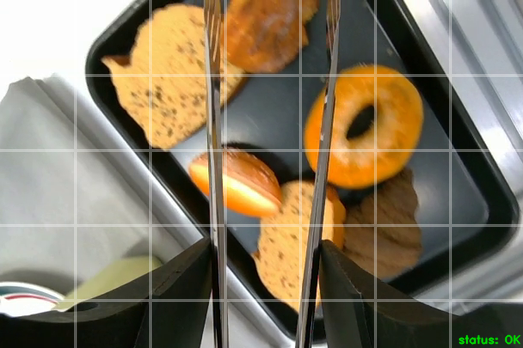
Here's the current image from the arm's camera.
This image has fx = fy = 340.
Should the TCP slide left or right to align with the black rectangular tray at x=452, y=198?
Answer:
Right
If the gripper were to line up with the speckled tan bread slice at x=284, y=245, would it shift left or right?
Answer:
Right
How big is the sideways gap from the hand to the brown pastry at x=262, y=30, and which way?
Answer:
6 mm to the left
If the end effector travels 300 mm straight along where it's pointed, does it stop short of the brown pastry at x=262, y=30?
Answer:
No
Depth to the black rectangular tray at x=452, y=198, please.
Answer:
300 mm
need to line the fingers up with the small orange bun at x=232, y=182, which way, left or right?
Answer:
Left
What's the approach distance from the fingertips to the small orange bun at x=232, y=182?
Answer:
100 mm
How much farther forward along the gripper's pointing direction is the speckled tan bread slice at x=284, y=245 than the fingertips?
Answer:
81 mm
